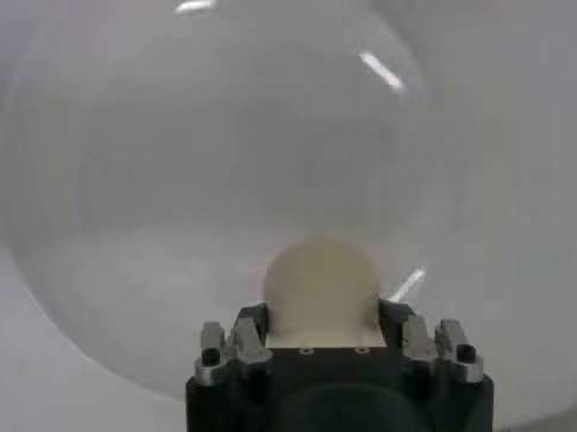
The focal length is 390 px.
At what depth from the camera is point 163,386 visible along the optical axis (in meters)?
0.28

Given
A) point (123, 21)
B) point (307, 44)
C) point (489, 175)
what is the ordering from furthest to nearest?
1. point (489, 175)
2. point (307, 44)
3. point (123, 21)

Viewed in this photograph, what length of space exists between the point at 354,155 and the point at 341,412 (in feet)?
0.72

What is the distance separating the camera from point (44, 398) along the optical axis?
27.1 centimetres

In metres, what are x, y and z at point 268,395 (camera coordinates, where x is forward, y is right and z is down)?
(0.140, -0.007, 0.065)

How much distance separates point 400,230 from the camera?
321 mm

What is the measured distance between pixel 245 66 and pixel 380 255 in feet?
0.59

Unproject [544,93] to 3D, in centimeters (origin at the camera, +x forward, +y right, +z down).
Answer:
(36.0, 24.7, -11.8)

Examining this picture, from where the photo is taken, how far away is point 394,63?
29.7cm

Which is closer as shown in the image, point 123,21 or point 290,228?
point 123,21

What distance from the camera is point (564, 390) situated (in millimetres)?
394

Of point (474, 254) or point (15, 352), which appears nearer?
point (15, 352)

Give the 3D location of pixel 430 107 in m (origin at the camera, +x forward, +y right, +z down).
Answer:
(0.330, 0.123, -0.094)

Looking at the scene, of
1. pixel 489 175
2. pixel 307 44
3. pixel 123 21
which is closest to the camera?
pixel 123 21

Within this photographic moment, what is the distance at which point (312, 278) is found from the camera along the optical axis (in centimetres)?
23.0

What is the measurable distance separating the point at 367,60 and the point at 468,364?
23.3cm

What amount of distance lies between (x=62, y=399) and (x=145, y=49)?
24.7 centimetres

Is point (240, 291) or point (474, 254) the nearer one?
point (240, 291)

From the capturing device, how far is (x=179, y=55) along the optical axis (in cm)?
26.8

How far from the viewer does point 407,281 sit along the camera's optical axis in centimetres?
32.5

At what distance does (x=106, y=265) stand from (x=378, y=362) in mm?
202

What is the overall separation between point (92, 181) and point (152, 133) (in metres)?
0.05

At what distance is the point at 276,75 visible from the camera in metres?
0.29
